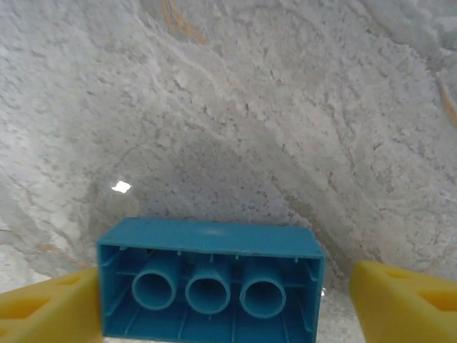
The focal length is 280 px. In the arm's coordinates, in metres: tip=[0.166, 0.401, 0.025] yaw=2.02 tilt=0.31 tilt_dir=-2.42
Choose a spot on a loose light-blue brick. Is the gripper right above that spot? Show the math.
Loose light-blue brick: at (211, 274)
Spot straight below the gripper: (232, 277)
Gap right in the image ≈ -0.004 m
Gap up in the image ≈ 0.008 m
Image right, in the arm's axes = (cos(yaw), sin(yaw)) = (cos(2.02), sin(2.02)) = (-0.434, 0.901)
Image up, in the arm's axes = (-sin(yaw), cos(yaw)) = (-0.901, -0.434)
Move = gap right × image right + gap up × image up = -0.004 × (-0.434, 0.901) + 0.008 × (-0.901, -0.434) = (-0.005, -0.007) m
New position = tip + move = (0.166, 0.401) + (-0.005, -0.007) = (0.161, 0.394) m
Length of the move = √((-0.005)² + (-0.007)²) = 0.009 m
Lined up (within 0.02 m)? 0.009 < 0.02, so yes
